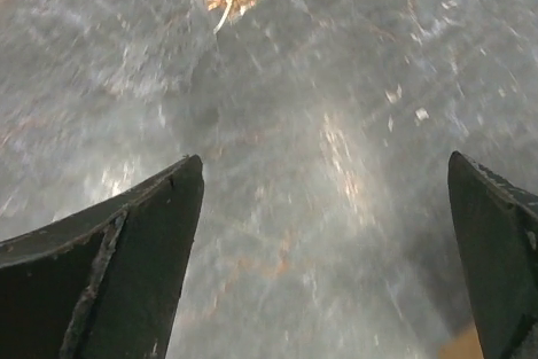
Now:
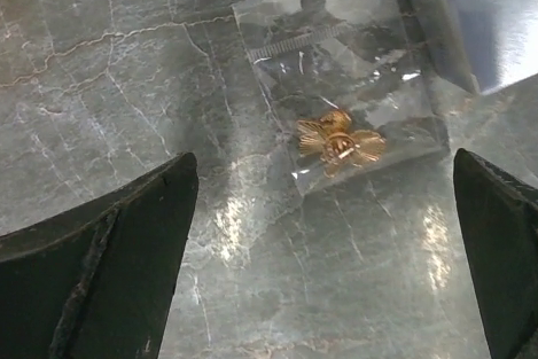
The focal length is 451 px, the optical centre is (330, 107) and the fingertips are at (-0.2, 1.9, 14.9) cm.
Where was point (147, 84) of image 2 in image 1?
out of view
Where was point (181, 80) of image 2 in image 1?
out of view
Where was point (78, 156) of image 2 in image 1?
[65, 38]
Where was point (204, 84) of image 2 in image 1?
out of view
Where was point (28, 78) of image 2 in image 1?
out of view
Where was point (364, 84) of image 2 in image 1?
out of view
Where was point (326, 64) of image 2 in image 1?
out of view
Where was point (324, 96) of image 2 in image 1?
out of view
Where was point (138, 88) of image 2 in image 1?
out of view
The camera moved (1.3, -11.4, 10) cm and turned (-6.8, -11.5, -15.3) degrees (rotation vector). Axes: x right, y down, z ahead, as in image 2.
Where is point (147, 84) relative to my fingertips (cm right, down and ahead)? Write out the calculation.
Same point in image 1: out of view, so can't triangulate
Estimated depth ≈ 15.1 cm
Right of the camera = (x - centre x) × depth / focal length = (147 - 330) × 15.1 / 451 = -6.1 cm
Down from the camera = (y - centre y) × depth / focal length = (84 - 107) × 15.1 / 451 = -0.8 cm
From the fingertips = (right, down, depth) - fingertips = (-6.1, -0.8, 15.1) - (-0.2, 1.9, 14.9) = (-5.9, -2.7, 0.2) cm
Between the fingers? no
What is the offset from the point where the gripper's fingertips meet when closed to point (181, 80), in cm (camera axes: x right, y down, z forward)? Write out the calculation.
Same point in image 1: out of view, so can't triangulate
Estimated depth ≈ 15.1 cm
Right of the camera = (x - centre x) × depth / focal length = (181 - 330) × 15.1 / 451 = -5.0 cm
Down from the camera = (y - centre y) × depth / focal length = (80 - 107) × 15.1 / 451 = -0.9 cm
From the fingertips = (right, down, depth) - fingertips = (-5.0, -0.9, 15.1) - (-0.2, 1.9, 14.9) = (-4.8, -2.8, 0.2) cm
Between the fingers? no
